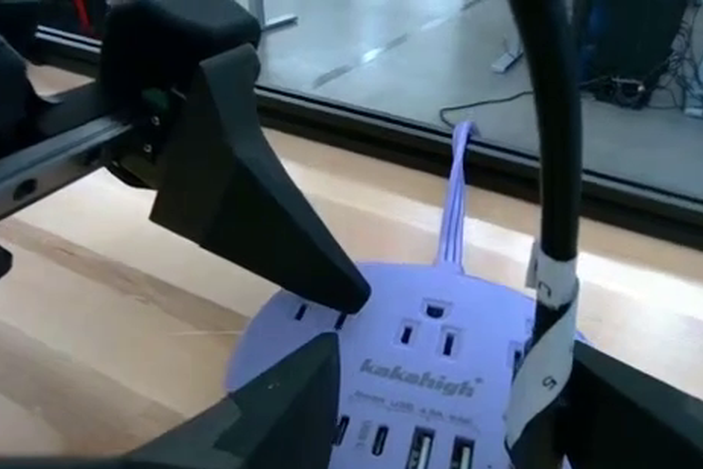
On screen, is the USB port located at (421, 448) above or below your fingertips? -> Below
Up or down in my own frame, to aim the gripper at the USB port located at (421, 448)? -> Down
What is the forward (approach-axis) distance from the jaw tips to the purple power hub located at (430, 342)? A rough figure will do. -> 0.04 meters
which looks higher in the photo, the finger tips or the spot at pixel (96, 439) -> The finger tips
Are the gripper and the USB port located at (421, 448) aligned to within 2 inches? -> Yes
